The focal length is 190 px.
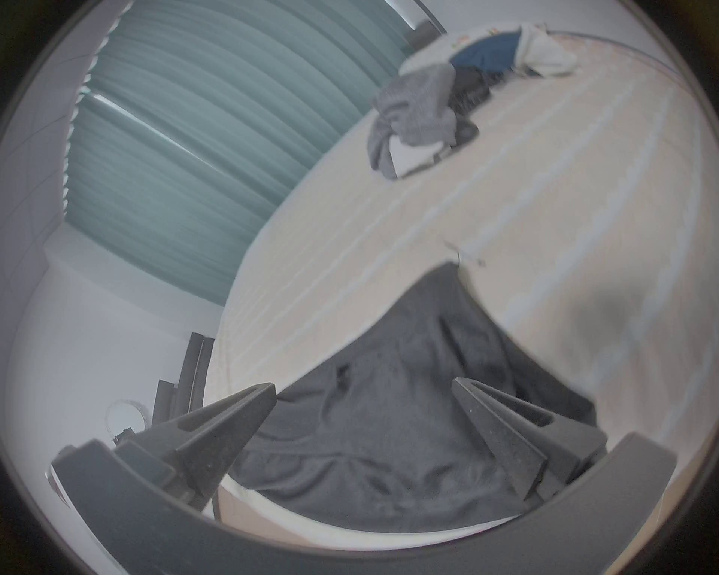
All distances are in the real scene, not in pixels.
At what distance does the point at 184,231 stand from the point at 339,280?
6.868 feet

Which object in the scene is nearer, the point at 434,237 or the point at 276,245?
the point at 434,237

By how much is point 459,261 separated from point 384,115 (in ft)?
1.061

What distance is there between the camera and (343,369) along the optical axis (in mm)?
220

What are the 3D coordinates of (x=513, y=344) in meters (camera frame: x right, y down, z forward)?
(0.116, 0.043, 0.118)

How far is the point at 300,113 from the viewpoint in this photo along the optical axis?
3.397 ft

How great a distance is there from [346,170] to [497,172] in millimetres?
493

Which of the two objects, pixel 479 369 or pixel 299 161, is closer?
pixel 479 369

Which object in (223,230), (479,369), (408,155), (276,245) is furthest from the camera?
(223,230)

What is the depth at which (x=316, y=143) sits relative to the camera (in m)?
1.218

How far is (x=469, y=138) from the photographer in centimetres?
22.7

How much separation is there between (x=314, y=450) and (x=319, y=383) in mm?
85

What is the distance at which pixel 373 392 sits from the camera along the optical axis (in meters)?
0.181

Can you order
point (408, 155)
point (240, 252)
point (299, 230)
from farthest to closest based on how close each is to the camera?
1. point (240, 252)
2. point (299, 230)
3. point (408, 155)

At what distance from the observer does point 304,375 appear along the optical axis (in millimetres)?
265

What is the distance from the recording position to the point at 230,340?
665 millimetres

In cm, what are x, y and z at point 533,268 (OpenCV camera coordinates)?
(14.5, -1.6, 12.8)

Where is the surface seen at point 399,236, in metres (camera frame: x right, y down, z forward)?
(0.055, -0.069, 0.255)

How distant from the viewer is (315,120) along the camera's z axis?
43.13 inches

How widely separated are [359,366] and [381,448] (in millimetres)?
88

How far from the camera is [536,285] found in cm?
12.1

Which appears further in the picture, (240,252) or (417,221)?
(240,252)

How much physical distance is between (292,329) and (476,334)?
31.2cm
